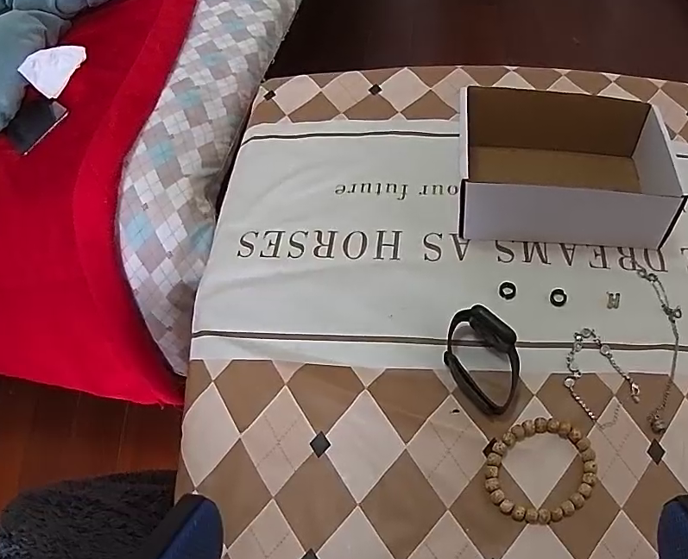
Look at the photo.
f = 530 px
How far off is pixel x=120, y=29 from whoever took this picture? It's about 66.3 centimetres away.
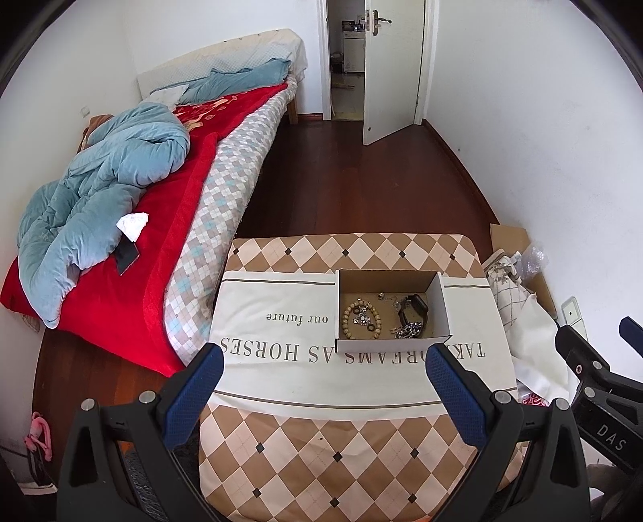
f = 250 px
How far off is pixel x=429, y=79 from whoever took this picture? It's about 152.6 centimetres away.
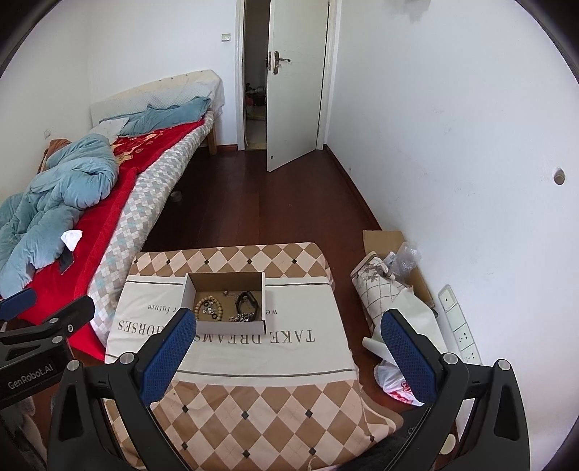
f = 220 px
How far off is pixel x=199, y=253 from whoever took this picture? It's about 60.8 centimetres away.
